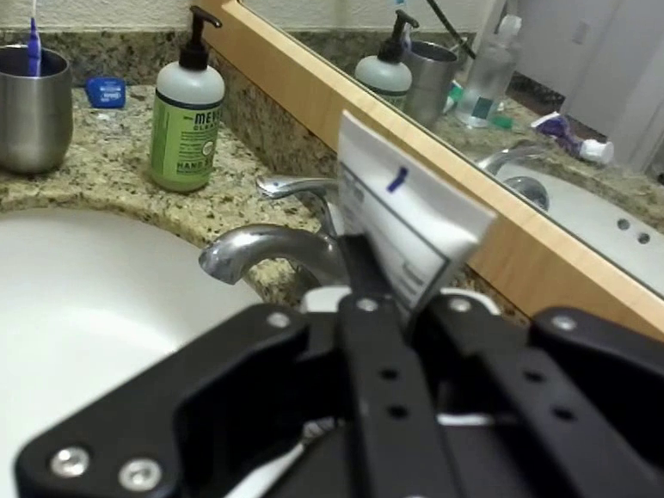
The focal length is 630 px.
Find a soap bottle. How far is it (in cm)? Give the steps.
Location: (189, 90)
Endpoints: (173, 190), (203, 9)
Apparent span = √((203 − 173)² + (190 − 9)²) = 183 px
Physical span ≈ 18.0 cm
Depth = focal length × physical span / apparent span = 630 × 18.0 / 183 = 62.0 cm
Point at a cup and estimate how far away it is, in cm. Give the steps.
Location: (25, 107)
Endpoints: (24, 45), (27, 173)
Apparent span = √((27 − 24)² + (173 − 45)²) = 128 px
Physical span ≈ 12.5 cm
Depth = focal length × physical span / apparent span = 630 × 12.5 / 128 = 61.5 cm
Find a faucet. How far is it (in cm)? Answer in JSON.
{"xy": [255, 243], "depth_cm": 48.0}
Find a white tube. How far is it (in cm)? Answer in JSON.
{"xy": [423, 224], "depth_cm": 13.6}
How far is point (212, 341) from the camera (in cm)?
11.3
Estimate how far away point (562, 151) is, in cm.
93.3
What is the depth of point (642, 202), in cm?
84.0
